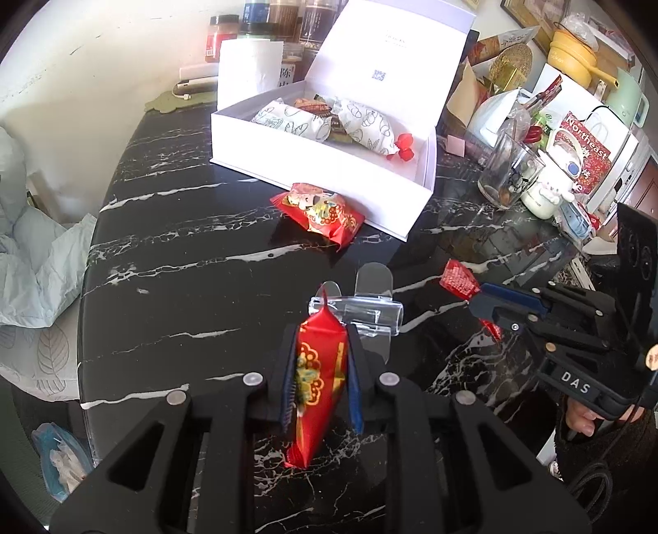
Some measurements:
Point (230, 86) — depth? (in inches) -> 10.3 inches
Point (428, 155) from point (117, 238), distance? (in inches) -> 13.7 inches
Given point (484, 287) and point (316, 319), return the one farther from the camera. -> point (484, 287)
